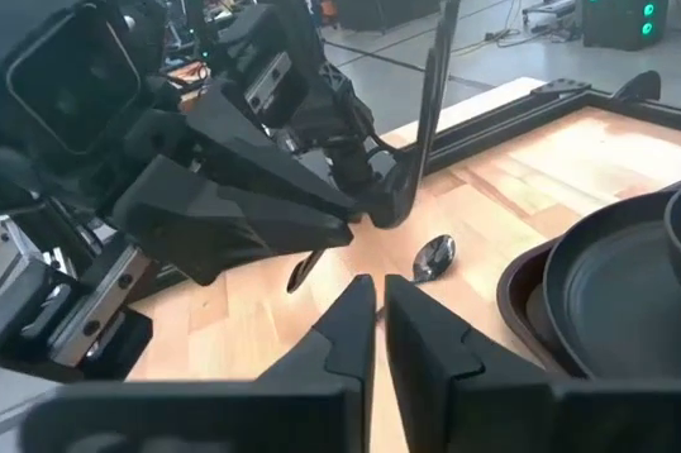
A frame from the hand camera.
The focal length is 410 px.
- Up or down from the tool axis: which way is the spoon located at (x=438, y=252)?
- down
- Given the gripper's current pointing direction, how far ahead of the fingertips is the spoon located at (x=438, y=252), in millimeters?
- 280 mm
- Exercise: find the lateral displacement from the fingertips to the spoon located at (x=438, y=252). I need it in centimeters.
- 7.6 cm right
